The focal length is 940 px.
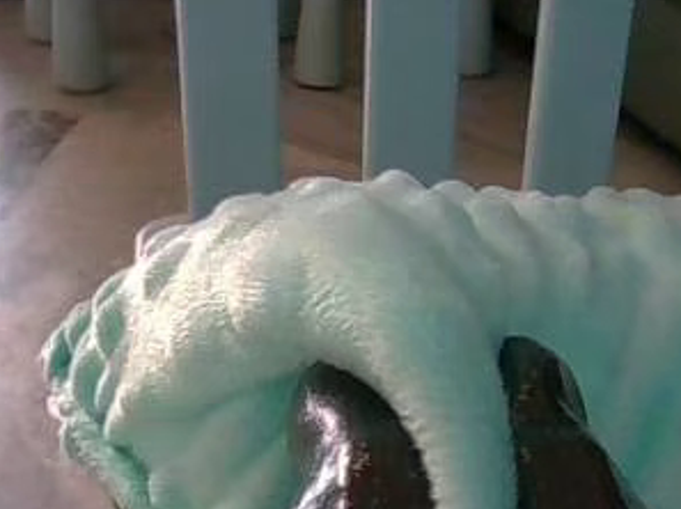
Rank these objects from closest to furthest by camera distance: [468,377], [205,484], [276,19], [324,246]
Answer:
1. [468,377]
2. [324,246]
3. [205,484]
4. [276,19]

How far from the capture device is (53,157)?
1.276 meters

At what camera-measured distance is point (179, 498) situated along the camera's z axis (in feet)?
0.384

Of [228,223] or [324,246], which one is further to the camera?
[228,223]

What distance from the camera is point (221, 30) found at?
44.6 centimetres

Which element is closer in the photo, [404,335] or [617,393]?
[404,335]

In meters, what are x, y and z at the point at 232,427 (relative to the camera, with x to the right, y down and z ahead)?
(-0.013, 0.021, 0.110)

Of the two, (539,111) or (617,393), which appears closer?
(617,393)

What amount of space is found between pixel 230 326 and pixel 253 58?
36.5 cm

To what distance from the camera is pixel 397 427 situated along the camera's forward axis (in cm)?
7.3

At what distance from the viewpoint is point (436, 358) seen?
0.075 metres

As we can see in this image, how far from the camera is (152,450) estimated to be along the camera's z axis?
0.121m

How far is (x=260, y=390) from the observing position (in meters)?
0.105

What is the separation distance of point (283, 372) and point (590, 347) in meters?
0.049

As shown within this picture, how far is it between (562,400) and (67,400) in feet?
0.327

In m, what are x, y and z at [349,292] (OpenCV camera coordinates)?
(0.001, 0.004, 0.085)

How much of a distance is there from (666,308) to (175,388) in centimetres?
7.3

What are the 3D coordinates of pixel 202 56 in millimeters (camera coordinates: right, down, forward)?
(-64, -92, 448)

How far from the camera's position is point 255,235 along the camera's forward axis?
0.352 ft

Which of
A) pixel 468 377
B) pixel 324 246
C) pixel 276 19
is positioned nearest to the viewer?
pixel 468 377

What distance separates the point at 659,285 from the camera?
142 millimetres
